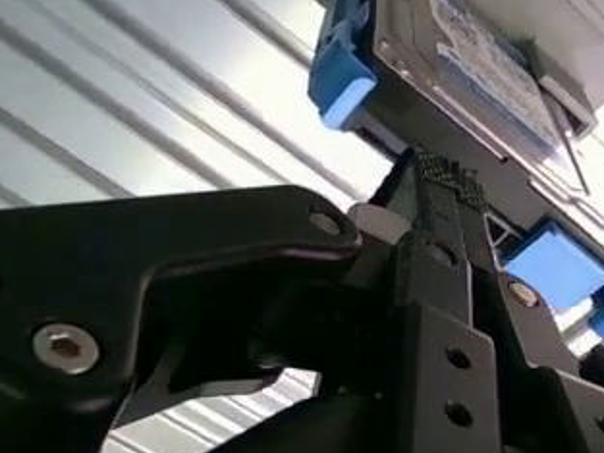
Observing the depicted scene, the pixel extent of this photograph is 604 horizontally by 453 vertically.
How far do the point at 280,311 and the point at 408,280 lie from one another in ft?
0.060

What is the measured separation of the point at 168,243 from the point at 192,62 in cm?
28.3

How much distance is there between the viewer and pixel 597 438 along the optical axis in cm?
8.7

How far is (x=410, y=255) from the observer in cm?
11.4

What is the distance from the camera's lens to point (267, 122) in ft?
1.229

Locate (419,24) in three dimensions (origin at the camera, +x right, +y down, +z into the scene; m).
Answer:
(0.036, -0.061, 0.230)

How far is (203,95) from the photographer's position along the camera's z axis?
37.0 cm

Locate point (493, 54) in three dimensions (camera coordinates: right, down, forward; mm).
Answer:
(70, -63, 277)

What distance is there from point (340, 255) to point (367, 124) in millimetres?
96

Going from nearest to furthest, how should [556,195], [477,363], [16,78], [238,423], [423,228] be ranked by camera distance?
[477,363] → [423,228] → [556,195] → [16,78] → [238,423]

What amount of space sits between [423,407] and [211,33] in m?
0.299

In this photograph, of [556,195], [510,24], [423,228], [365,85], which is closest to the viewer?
[423,228]

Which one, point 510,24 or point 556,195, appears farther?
point 510,24

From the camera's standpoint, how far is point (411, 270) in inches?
4.33

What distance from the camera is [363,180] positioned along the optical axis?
0.386 m

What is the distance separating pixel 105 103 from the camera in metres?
0.379

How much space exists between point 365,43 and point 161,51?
0.612 ft

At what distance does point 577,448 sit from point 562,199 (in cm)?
13.7

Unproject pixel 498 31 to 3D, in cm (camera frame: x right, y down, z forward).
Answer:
(8.4, -8.3, 32.1)

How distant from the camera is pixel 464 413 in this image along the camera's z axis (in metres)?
0.083

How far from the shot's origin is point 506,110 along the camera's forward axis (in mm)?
230

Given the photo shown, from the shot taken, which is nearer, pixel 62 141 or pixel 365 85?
pixel 365 85

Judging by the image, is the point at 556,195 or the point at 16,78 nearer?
the point at 556,195
